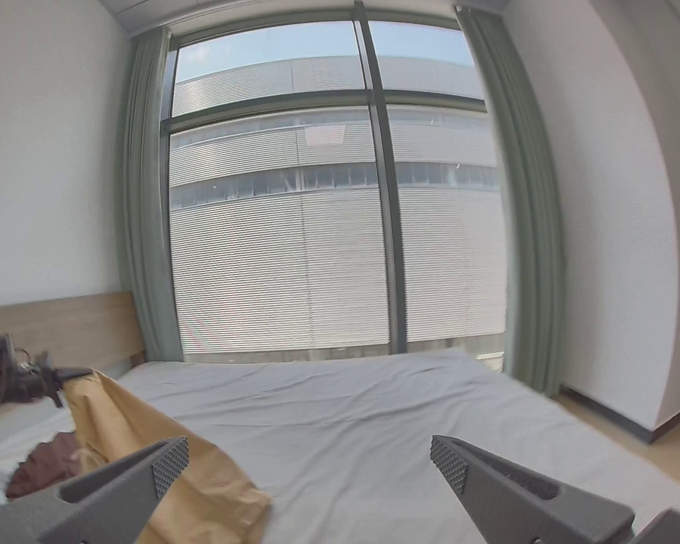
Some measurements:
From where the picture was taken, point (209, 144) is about 158.5 centimeters away.
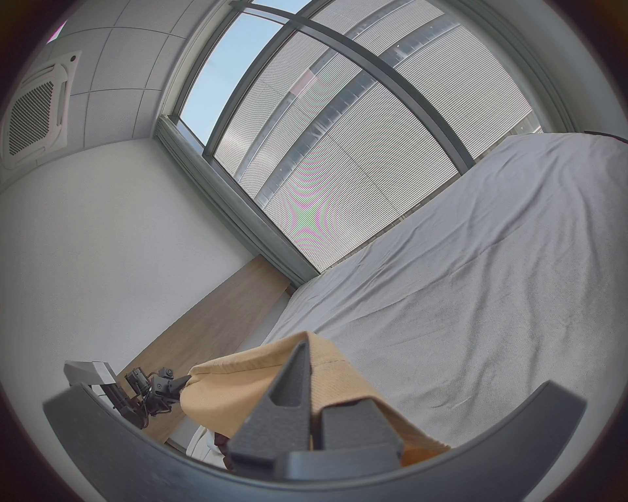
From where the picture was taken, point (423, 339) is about 29.4 centimeters away.
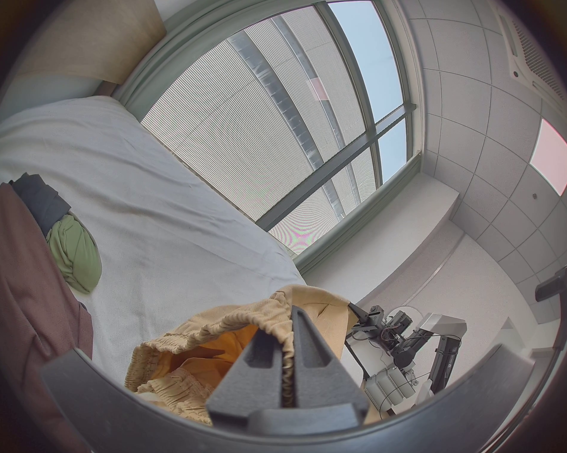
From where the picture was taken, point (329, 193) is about 170.0 centimeters away.
